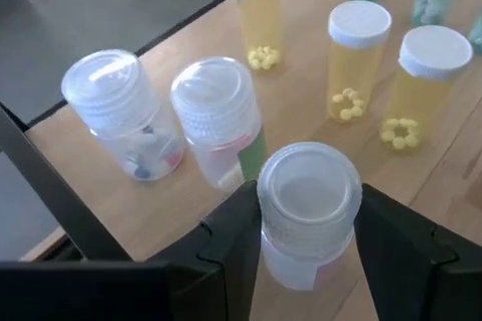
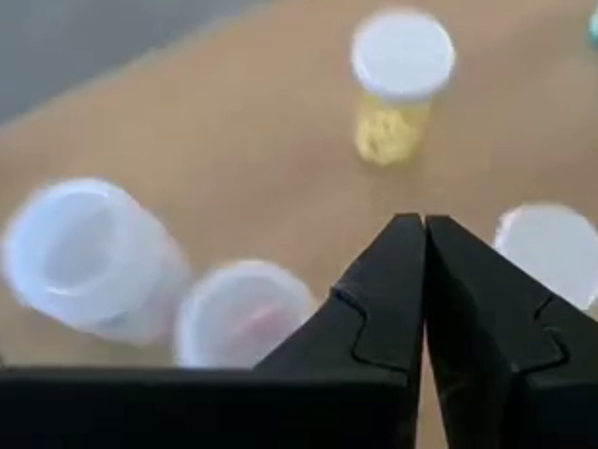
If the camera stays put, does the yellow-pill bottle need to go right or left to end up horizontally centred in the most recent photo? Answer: Left.
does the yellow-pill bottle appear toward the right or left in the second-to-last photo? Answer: Right.
